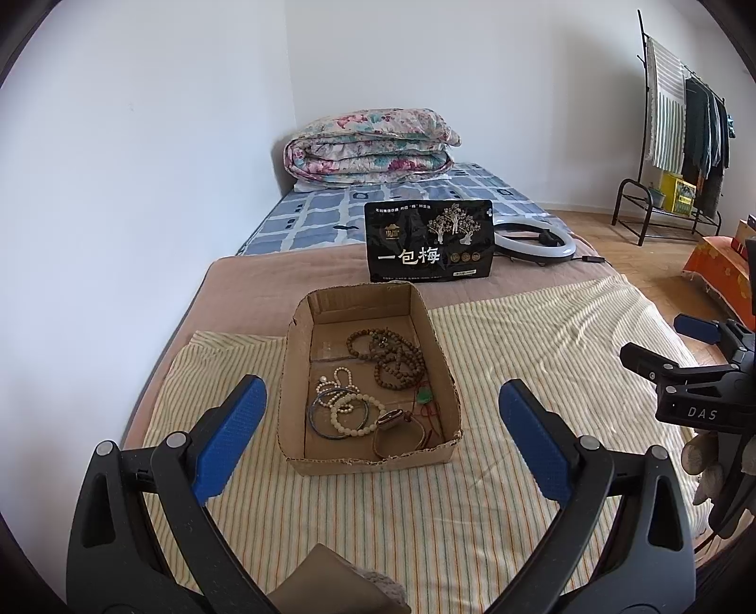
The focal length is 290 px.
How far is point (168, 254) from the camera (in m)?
0.464
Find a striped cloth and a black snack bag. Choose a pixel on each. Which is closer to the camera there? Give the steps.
Striped cloth: at (452, 529), depth: about 20.8 cm
Black snack bag: at (416, 239), depth: about 51.0 cm
Comparison: 20.8 < 51.0
Answer: striped cloth
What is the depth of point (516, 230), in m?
0.712
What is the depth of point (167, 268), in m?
0.460
